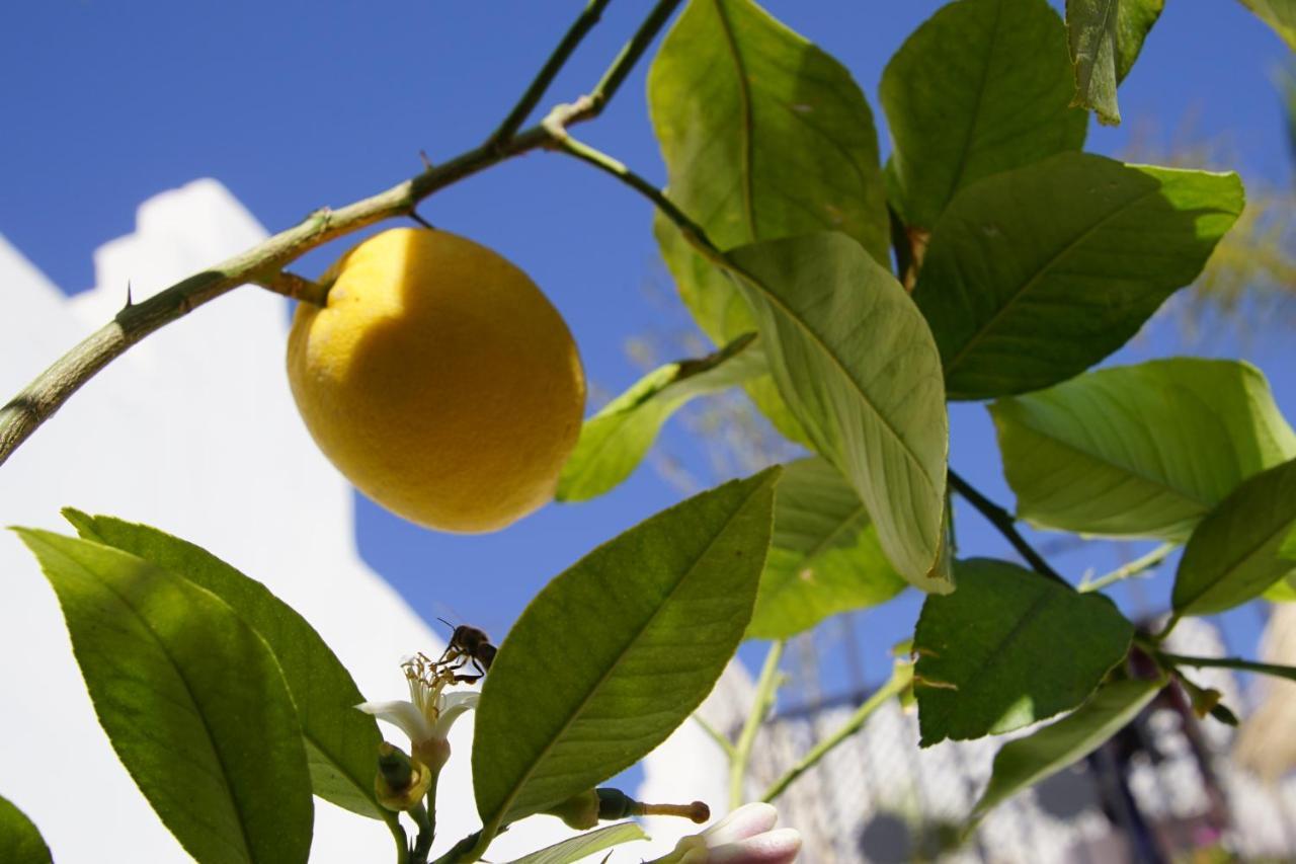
Of the flower petal at (401,717) and the tree branch at (1004,527), which one is farther from the camera?
(A) the flower petal
(B) the tree branch
B
Q: distance between the surface at (1019,115) and the tree branch at (1004,527)?
(A) 19 centimetres
(B) 11 centimetres
B
How far from the camera would you say the white flower at (424,710) is?
(A) 37 centimetres
(B) 19 centimetres
(C) 9 centimetres
A
Q: distance between the surface at (977,616) and the white flower at (424,710)?
(A) 7 centimetres
(B) 13 centimetres
B
